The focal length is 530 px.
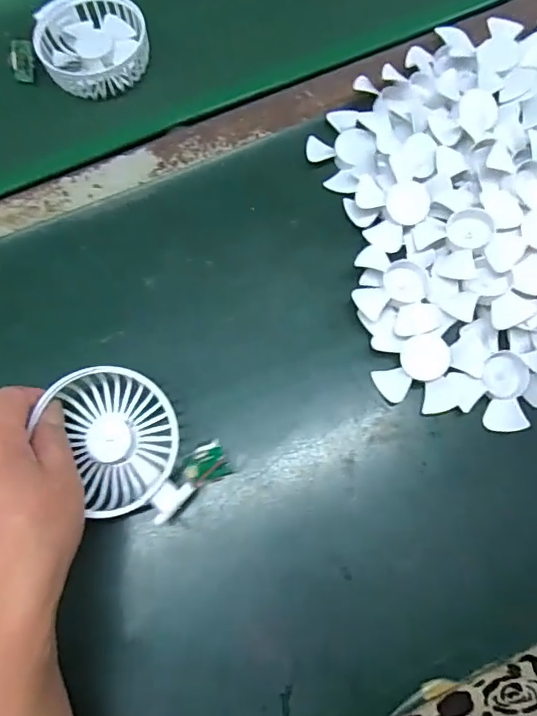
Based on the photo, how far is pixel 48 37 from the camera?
0.434 metres

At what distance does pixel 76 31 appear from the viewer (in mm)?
445

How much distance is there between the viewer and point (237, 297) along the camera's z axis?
1.280ft

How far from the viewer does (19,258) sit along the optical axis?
15.45 inches

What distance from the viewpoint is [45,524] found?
271 mm

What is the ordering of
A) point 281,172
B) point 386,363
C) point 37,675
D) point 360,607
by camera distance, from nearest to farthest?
point 37,675, point 360,607, point 386,363, point 281,172

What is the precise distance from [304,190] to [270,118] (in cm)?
7.4

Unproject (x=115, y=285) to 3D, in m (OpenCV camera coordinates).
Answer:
(-0.114, -0.054, 0.391)

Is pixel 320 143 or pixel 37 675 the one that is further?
pixel 320 143

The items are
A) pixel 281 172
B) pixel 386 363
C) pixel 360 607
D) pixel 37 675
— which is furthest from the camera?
pixel 281 172

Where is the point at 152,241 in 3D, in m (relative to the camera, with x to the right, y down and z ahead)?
(-0.088, -0.088, 0.398)

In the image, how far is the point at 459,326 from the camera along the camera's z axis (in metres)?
0.363

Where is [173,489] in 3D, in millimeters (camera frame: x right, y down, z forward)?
(-59, 81, 328)

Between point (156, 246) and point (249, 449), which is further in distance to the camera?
point (156, 246)

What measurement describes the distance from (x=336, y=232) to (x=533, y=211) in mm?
137

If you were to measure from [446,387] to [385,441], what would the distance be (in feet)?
0.182

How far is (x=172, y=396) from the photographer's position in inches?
14.31

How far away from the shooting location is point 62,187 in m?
0.414

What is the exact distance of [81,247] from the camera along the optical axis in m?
0.395

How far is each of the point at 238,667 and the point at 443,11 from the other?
73.2 cm

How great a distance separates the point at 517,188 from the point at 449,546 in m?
0.248

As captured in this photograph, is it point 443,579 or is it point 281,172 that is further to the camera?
point 281,172
